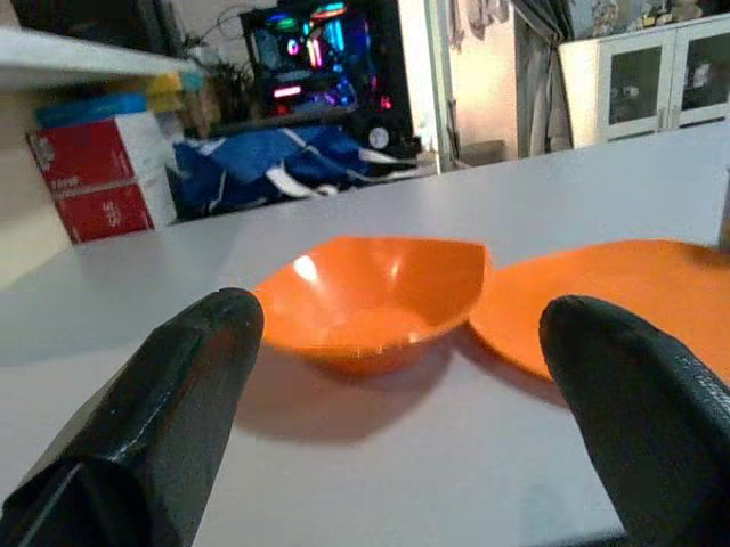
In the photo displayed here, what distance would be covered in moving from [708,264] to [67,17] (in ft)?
3.654

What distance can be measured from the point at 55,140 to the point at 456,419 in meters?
0.841

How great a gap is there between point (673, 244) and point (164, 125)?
37.24 inches

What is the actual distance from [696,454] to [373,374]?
0.263 metres

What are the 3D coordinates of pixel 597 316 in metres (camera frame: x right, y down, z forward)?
(0.042, 0.008, 0.085)

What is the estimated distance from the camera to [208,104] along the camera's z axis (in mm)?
1196

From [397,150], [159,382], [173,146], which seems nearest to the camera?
[159,382]

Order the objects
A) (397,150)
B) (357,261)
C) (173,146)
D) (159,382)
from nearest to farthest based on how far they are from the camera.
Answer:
(159,382), (357,261), (173,146), (397,150)

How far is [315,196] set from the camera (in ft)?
2.818

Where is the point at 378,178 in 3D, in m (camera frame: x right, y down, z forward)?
(0.011, -0.193, 0.921)

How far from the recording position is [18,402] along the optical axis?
0.360m

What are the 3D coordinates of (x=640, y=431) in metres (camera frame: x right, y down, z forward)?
(0.042, 0.025, 0.072)

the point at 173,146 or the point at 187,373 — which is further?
the point at 173,146

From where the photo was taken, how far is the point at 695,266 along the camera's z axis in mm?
363

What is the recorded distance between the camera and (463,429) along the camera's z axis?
0.846 feet

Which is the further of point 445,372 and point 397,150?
point 397,150

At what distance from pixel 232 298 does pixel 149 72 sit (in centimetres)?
92.9

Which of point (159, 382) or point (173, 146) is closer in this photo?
point (159, 382)

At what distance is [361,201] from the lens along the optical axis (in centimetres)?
76.3

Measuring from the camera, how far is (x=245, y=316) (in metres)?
0.092

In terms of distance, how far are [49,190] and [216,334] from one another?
0.913 metres

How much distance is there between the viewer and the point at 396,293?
39.7cm

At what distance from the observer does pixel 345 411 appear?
0.289 meters
